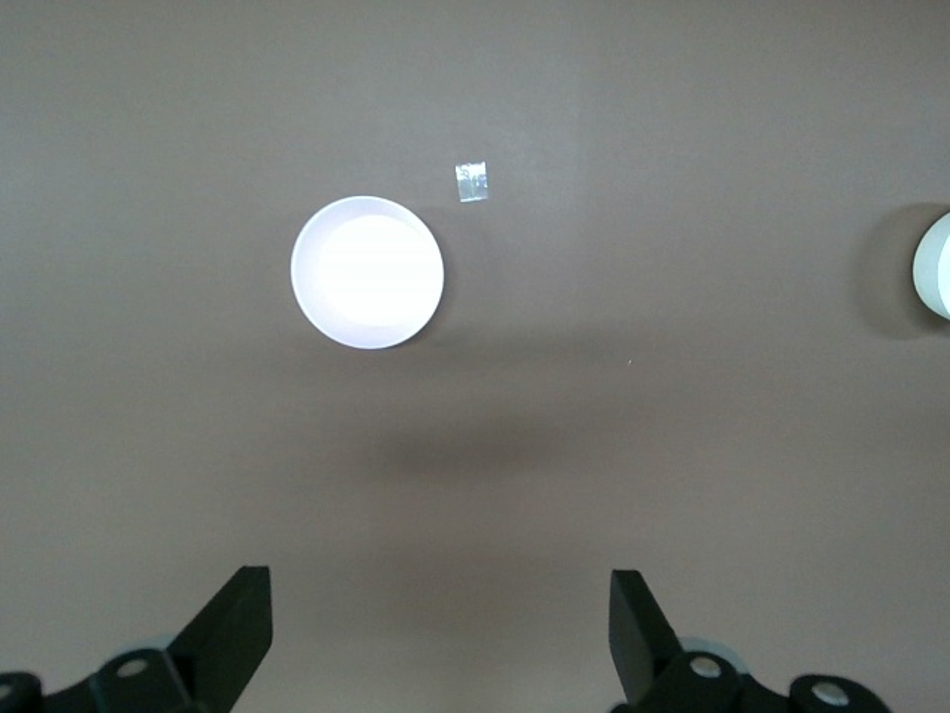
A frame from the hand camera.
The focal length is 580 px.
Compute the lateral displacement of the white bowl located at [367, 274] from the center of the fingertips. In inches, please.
It comes to 3.4 in to the left.
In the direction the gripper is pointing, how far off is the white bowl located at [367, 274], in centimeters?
The white bowl located at [367, 274]: 33.6 cm.
